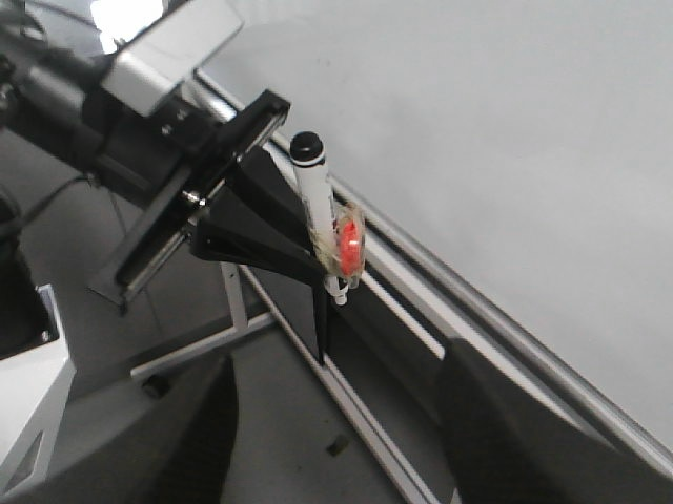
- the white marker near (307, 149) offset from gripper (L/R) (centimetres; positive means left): 1.2
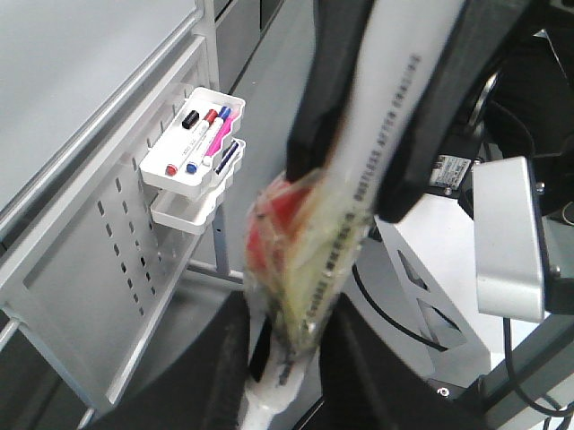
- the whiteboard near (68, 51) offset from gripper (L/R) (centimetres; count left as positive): 18.9
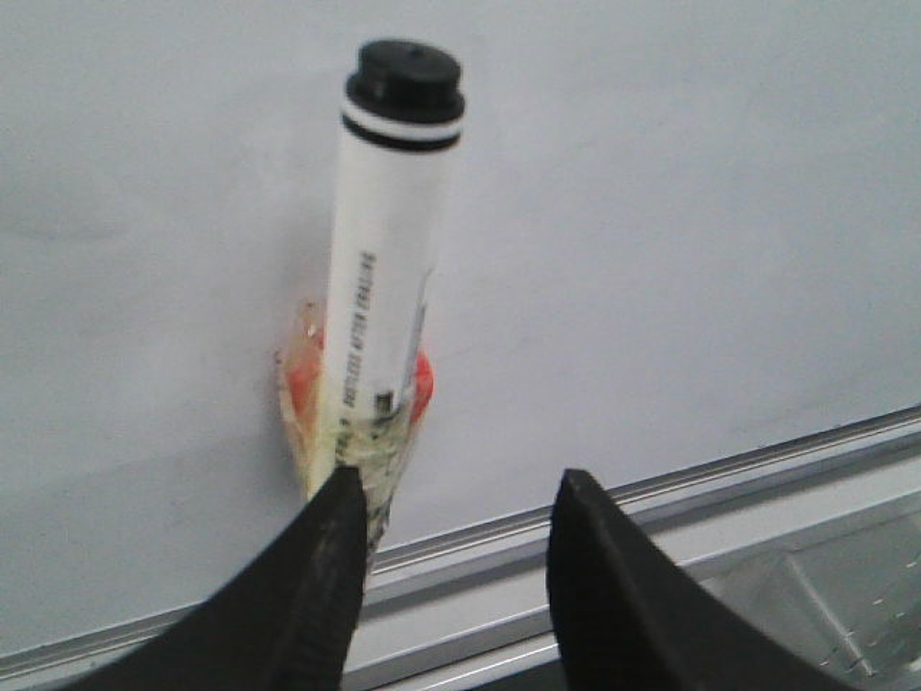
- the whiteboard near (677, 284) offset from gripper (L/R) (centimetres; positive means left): -4.9
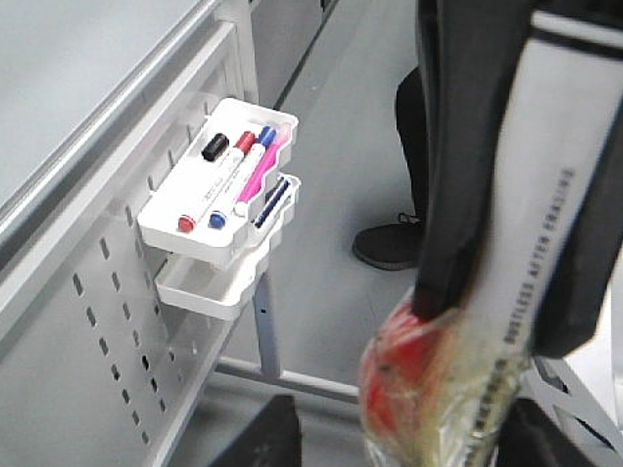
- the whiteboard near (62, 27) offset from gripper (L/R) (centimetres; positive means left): 20.9
